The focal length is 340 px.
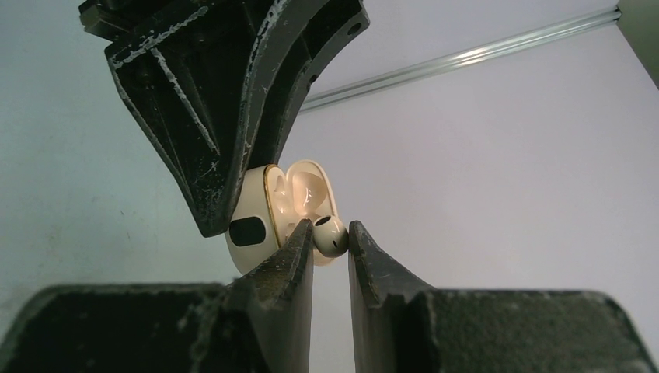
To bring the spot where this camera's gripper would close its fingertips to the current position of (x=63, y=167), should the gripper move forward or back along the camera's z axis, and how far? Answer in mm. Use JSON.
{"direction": "forward", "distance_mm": 225}

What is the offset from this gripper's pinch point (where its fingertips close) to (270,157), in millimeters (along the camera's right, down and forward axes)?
(-29, -32, 13)

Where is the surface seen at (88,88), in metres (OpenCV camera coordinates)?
(-0.318, -0.128, 0.431)

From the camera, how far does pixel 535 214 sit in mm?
707

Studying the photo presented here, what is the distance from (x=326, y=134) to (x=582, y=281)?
668 millimetres

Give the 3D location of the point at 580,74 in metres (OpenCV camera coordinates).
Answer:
(0.579, -0.262, 0.772)

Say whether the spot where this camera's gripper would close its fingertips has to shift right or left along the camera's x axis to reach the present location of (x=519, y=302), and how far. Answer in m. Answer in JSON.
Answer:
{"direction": "right", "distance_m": 0.020}

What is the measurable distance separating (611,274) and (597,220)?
0.107 metres

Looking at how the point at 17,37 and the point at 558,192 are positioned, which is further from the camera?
the point at 558,192

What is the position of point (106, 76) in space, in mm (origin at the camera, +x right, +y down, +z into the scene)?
(-317, -155, 466)

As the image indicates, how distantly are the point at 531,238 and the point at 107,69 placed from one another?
2.686 feet

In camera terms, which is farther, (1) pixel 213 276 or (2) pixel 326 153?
(2) pixel 326 153

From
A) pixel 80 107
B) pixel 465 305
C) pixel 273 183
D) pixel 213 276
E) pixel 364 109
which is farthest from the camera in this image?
pixel 364 109

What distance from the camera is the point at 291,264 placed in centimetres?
9.4

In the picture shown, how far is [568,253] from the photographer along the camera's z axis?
66.6 centimetres

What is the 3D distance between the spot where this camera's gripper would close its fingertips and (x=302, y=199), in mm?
21

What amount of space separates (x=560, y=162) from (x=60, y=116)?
0.885 m

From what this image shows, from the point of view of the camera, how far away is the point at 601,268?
0.641 metres

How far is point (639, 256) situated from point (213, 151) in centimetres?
81.4

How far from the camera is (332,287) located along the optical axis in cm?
79.4

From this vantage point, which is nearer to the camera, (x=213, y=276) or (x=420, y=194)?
(x=213, y=276)

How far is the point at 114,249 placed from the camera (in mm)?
413

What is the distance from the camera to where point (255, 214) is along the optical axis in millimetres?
146

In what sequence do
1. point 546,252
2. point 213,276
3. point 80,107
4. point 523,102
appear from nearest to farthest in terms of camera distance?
point 80,107, point 213,276, point 546,252, point 523,102

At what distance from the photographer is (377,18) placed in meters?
0.740

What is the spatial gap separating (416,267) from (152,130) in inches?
27.31

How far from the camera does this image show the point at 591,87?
756 mm
